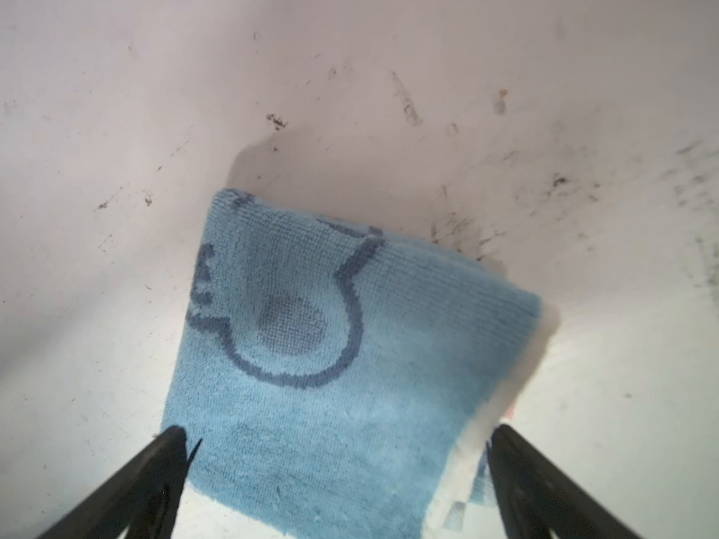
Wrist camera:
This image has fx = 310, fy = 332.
Prompt: Check the photo: how much farther is the surface at [79, 228] than the surface at [538, 392]?
Response: Approximately 2.1 cm.

Prompt: How far does the surface at [513, 269] lie from the point of view of this shot?
Response: About 12.5 cm.

Prompt: What depth would a depth sensor at the camera report for the surface at [50, 517]?
Response: About 20.8 cm from the camera.

Prompt: I'm trying to tell which is farther from the camera, the surface at [403, 516] or the surface at [619, 64].
Response: The surface at [403, 516] sits farther back.

Prompt: What distance separates the surface at [32, 486] from the surface at [513, 269]?
Response: Just about 33.9 cm.

Prompt: What's the depth to the surface at [32, 486]?
Response: About 20.5 cm from the camera.

Prompt: How much is the distance from the surface at [79, 228] to the surface at [50, 517]?
Response: About 21.0 cm, straight-line.

